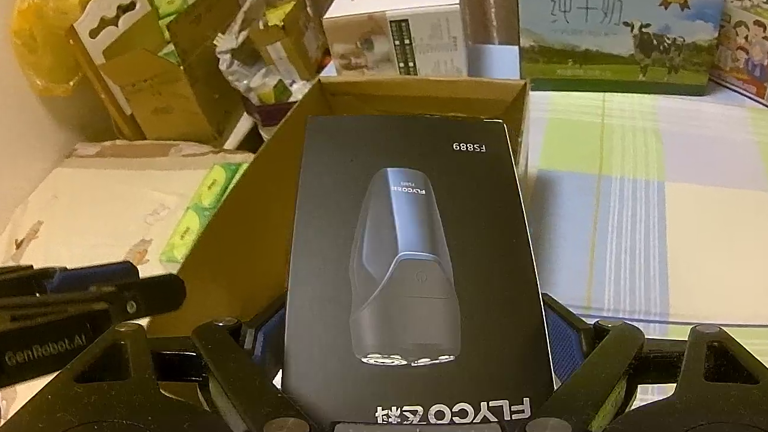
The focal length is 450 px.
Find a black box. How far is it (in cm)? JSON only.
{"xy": [416, 317], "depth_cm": 11.1}
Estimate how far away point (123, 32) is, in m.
1.036
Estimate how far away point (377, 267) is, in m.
0.118
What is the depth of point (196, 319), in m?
0.290
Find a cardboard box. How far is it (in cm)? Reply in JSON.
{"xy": [187, 101], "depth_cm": 105.9}
